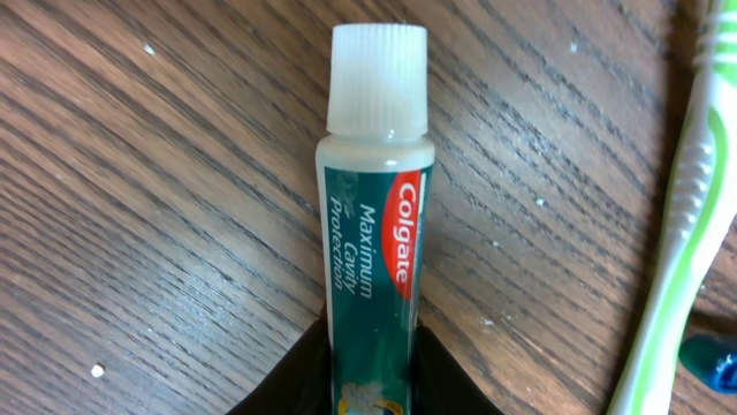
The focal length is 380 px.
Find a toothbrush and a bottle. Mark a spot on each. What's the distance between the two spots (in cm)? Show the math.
Toothbrush: pixel (703, 195), depth ≈ 7.7 cm
Bottle: pixel (374, 157), depth ≈ 6.3 cm
Offset in the image plane ≈ 6.9 cm
Depth offset = 7.7 - 6.3 = 1.4 cm
Straight-line distance = √(offset in the image plane² + depth offset²) = √(6.9² + 1.4²) = 7.0 cm
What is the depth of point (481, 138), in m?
0.083
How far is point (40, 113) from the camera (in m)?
0.081
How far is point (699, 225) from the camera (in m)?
0.079
